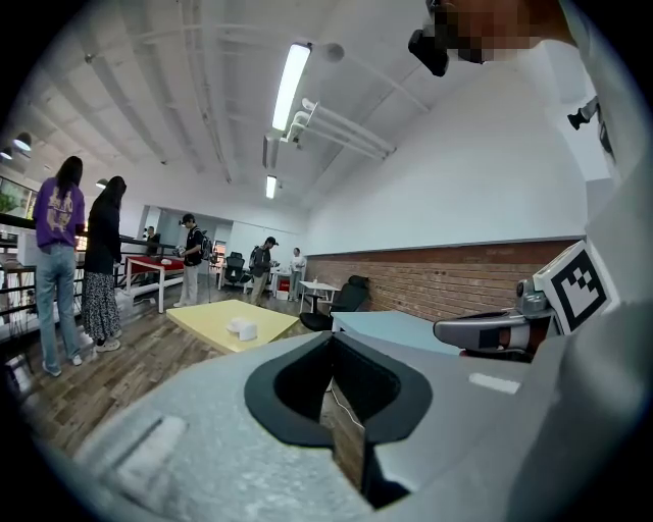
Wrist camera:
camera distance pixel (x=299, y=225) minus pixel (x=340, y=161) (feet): 8.9
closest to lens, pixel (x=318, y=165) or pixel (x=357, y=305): pixel (x=357, y=305)
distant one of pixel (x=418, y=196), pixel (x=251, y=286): pixel (x=251, y=286)
